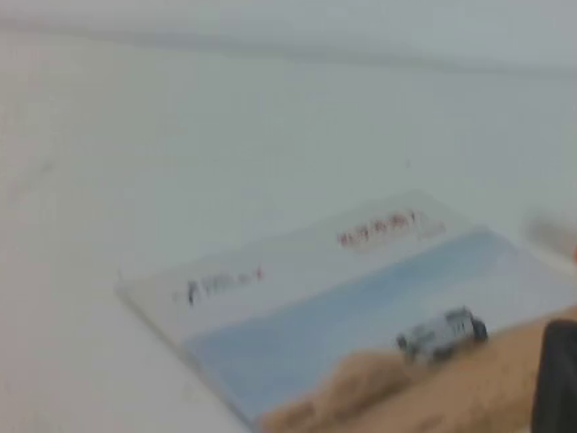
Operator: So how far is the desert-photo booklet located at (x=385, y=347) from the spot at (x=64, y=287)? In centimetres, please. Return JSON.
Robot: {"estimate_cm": 15.9}
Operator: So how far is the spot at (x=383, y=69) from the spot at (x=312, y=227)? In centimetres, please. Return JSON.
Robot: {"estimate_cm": 29.7}
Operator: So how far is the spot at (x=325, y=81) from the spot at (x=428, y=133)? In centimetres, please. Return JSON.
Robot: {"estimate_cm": 11.7}
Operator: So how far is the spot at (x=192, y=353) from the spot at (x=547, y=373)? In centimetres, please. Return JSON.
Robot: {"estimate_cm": 26.5}
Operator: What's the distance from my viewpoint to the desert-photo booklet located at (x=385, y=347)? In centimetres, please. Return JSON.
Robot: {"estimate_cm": 37.9}
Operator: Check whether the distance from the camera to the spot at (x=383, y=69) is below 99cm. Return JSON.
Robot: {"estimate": true}
